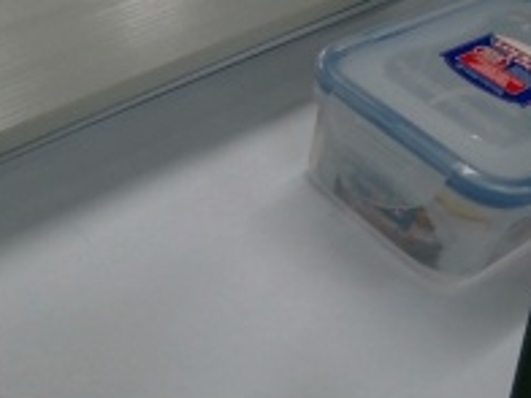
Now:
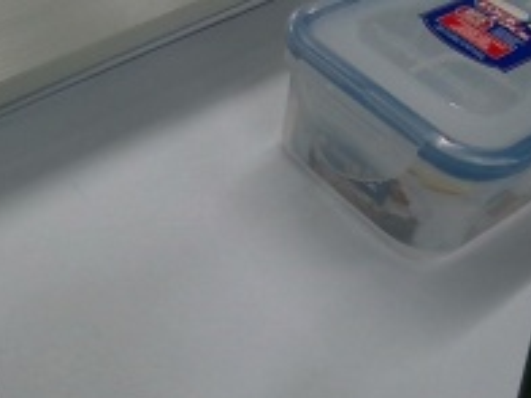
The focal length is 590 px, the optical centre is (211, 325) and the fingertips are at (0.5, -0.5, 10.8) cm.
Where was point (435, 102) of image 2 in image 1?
[459, 134]
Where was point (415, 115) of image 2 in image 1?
[441, 146]
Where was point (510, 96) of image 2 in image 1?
[529, 129]
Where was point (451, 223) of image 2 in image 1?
[473, 248]
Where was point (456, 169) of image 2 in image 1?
[481, 197]
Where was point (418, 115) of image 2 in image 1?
[444, 146]
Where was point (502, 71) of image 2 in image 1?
[521, 106]
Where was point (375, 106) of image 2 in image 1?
[402, 138]
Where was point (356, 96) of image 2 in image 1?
[384, 128]
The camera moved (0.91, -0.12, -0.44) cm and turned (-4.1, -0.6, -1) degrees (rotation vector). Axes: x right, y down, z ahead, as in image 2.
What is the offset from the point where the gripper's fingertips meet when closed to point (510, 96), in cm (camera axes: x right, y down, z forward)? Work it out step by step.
In image 1: (529, 129)
Lens distortion: small
Corrected for the turn = (529, 129) rotated by (4.1, 0.6, 1) degrees = (550, 85)
Parallax in x = 550 - 510 = 40 px
Pixels from centre = 550 - 211 = 339 px
Depth = (focal length * move right - pixels from centre * move ahead) / parallax = (590 * 0.91 - 339 * (-0.44)) / 40 = (536.9 - (-149.16)) / 40 = 686.06 / 40 = 17.2 cm
Right of the camera = (x - centre x) * depth / focal length = (510 - 211) * 17.2 / 590 = 8.7 cm
Down from the camera = (y - centre y) * depth / focal length = (96 - 325) * 17.2 / 590 = -6.7 cm
From the fingertips = (right, down, depth) - fingertips = (8.7, -6.7, 17.2) - (0.5, -0.5, 10.8) = (8.2, -6.2, 6.4) cm
Between the fingers? no
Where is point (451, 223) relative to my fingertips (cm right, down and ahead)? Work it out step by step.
In image 1: (473, 248)
Lens distortion: small
Corrected for the turn = (473, 248) rotated by (4.1, 0.6, 1) degrees = (485, 209)
Parallax in x = 485 - 451 = 34 px
Pixels from centre = 485 - 211 = 274 px
Depth = (focal length * move right - pixels from centre * move ahead) / parallax = (590 * 0.91 - 274 * (-0.44)) / 34 = (536.9 - (-120.56)) / 34 = 657.46 / 34 = 19.3 cm
Right of the camera = (x - centre x) * depth / focal length = (451 - 211) * 19.3 / 590 = 7.9 cm
Down from the camera = (y - centre y) * depth / focal length = (223 - 325) * 19.3 / 590 = -3.3 cm
From the fingertips = (right, down, depth) - fingertips = (7.9, -3.3, 19.3) - (0.5, -0.5, 10.8) = (7.4, -2.8, 8.5) cm
Between the fingers? no
